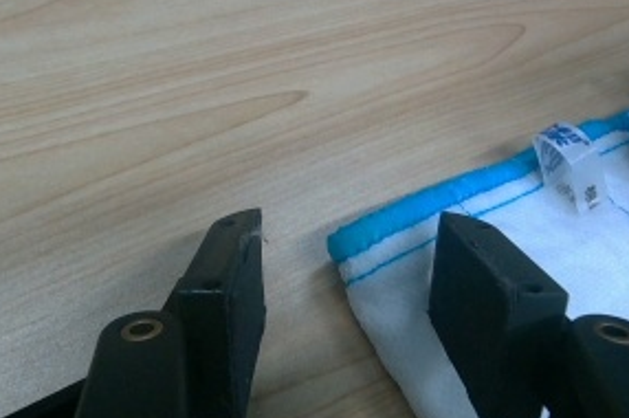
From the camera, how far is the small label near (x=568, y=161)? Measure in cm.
Roughly 11.1 cm.

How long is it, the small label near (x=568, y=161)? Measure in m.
Around 0.022 m, longest side.

